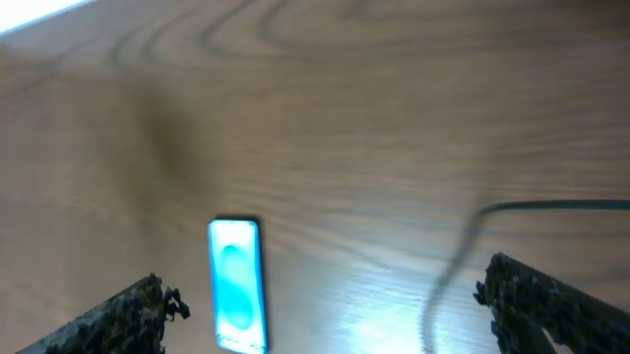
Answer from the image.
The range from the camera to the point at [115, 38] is 0.479 metres.
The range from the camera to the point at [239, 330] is 0.372 metres.
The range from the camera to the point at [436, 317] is 0.275 metres.
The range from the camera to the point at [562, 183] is 0.229 metres.
